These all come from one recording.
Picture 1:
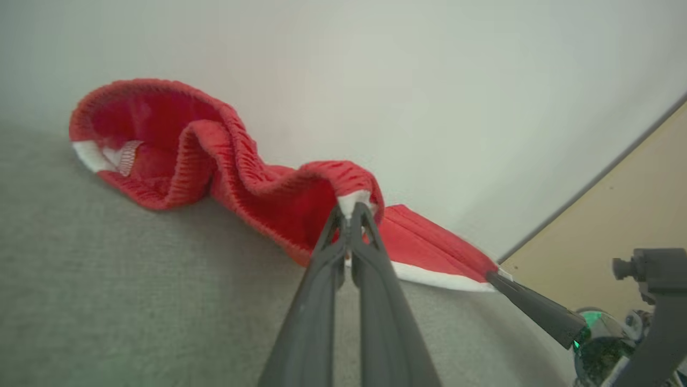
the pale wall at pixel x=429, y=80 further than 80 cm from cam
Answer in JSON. {"result": false}
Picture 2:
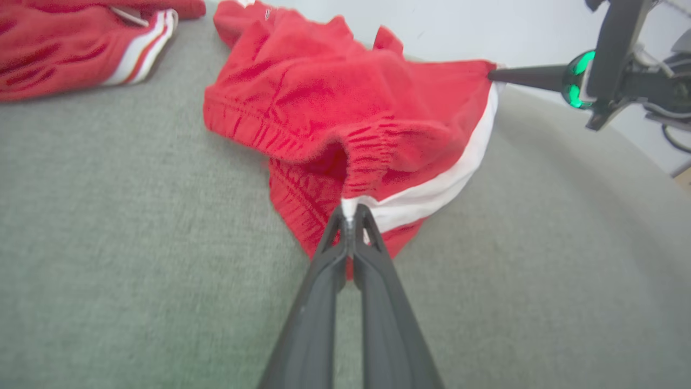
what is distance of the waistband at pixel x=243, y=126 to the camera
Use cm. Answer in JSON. {"result_cm": 14.2}
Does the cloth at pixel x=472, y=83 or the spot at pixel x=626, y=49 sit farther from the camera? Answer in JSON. {"result": "cloth at pixel x=472, y=83"}
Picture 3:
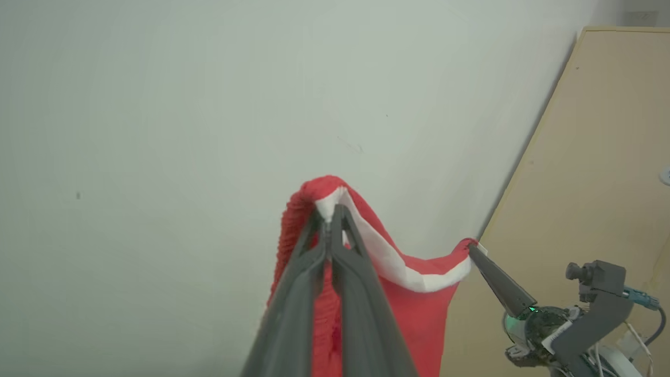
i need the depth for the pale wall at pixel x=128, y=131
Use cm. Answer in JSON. {"result_cm": 38.3}
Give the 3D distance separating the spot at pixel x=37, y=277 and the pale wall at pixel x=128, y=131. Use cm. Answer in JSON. {"result_cm": 23.8}
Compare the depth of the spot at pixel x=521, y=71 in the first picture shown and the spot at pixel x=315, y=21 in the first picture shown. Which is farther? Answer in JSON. {"result": "spot at pixel x=521, y=71 in the first picture shown"}
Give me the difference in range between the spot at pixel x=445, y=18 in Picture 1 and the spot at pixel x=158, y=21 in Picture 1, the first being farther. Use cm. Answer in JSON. {"result_cm": 9.8}
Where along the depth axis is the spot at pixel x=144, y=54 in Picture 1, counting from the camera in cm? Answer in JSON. {"result_cm": 23.4}
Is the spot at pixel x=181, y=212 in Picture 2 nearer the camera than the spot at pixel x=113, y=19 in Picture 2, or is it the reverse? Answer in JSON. {"result": "spot at pixel x=181, y=212 in Picture 2"}
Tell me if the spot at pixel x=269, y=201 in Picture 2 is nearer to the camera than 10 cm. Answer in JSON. {"result": false}
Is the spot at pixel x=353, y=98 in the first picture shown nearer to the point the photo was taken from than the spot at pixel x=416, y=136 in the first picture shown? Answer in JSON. {"result": true}
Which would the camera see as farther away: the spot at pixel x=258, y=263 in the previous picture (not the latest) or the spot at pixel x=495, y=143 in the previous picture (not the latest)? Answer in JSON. {"result": "spot at pixel x=495, y=143 in the previous picture (not the latest)"}
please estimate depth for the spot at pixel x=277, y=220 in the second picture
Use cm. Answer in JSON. {"result_cm": 13.7}
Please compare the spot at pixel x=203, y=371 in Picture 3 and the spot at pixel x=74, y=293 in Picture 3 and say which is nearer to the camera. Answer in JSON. {"result": "spot at pixel x=74, y=293 in Picture 3"}
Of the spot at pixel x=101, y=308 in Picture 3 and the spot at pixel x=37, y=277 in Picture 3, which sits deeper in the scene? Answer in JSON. {"result": "spot at pixel x=101, y=308 in Picture 3"}
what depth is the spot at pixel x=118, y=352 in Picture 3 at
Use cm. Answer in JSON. {"result_cm": 42.8}
